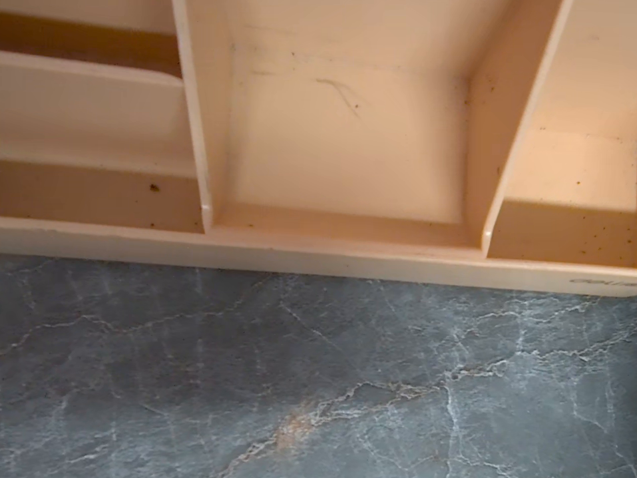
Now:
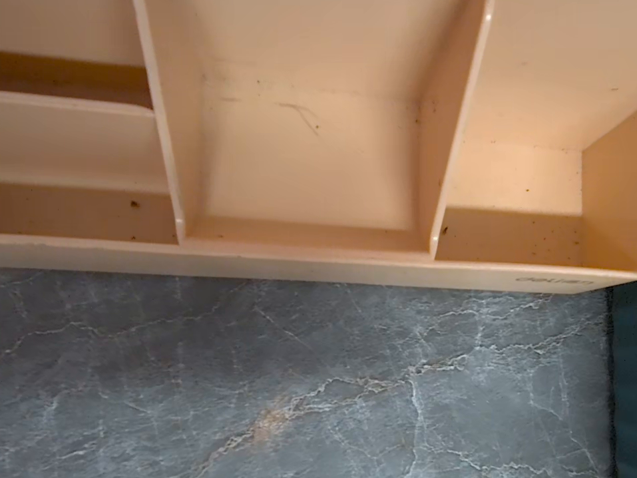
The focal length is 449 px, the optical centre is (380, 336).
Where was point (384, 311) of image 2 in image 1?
[419, 311]
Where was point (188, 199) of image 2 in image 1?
[216, 183]
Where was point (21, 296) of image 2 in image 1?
[30, 286]
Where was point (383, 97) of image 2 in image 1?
[430, 75]
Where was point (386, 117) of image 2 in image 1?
[433, 97]
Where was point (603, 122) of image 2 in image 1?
out of view
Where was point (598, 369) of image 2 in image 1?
out of view
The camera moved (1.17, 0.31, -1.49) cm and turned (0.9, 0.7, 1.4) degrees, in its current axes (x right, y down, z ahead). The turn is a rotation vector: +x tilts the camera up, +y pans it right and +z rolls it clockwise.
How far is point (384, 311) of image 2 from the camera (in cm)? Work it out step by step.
In image 1: (419, 311)
Lens distortion: small
With the camera's turn undone = (419, 311) rotated by (-0.9, -0.7, -1.4) degrees = (413, 317)
Shift in x = 413 - 384 = 29 px
Pixels from centre = 413 - 380 = 33 px
Depth = (focal length * move right - pixels from centre * move ahead) / shift = (449 * 1.17 - 33 * (-1.49)) / 29 = (525.33 - (-49.17)) / 29 = 574.5 / 29 = 19.8 cm
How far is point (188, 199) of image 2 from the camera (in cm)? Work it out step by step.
In image 1: (216, 183)
Lens distortion: small, but non-square pixels can throw off triangulation
Estimated depth: about 14.0 cm
